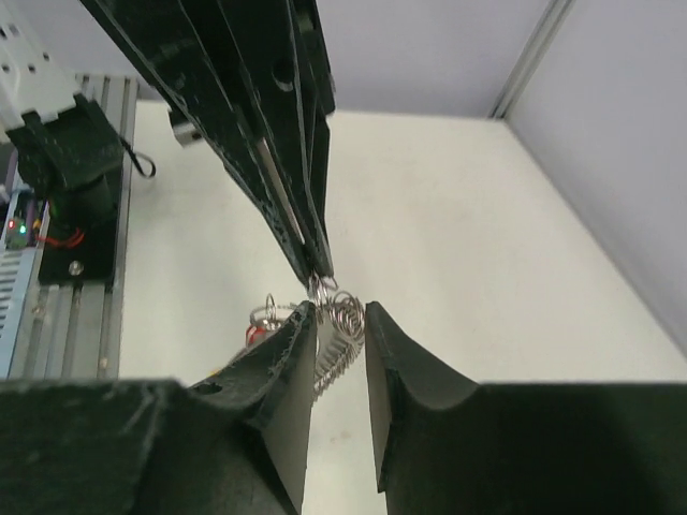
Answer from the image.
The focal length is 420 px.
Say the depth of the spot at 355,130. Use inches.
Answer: 28.7 inches
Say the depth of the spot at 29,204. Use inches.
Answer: 19.4 inches
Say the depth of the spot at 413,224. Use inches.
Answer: 24.1 inches
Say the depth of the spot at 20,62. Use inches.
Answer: 13.9 inches
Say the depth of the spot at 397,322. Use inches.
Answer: 19.6 inches
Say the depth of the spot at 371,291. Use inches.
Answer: 20.4 inches
